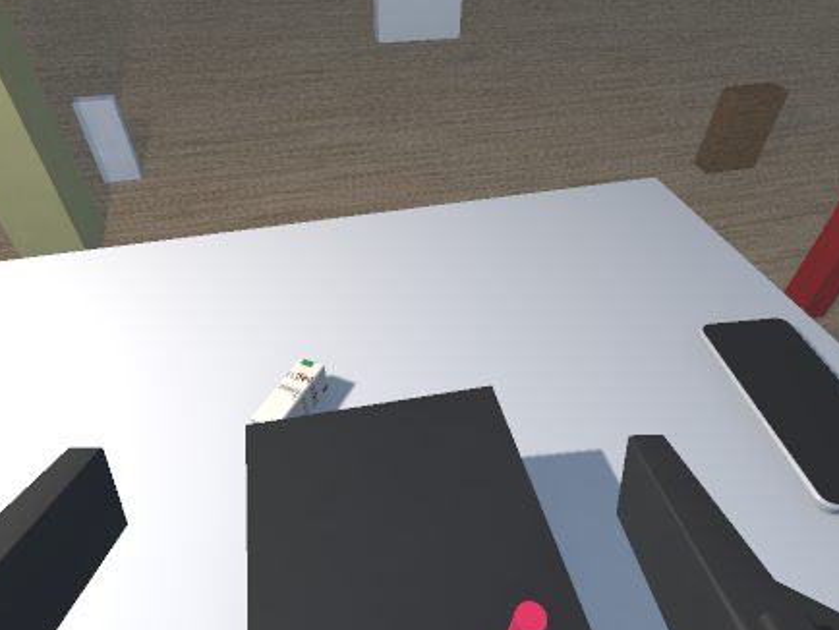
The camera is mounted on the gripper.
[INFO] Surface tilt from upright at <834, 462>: 90°
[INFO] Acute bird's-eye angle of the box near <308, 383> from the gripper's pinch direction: 66°
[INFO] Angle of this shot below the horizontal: 42°
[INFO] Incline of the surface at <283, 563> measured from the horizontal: 0°
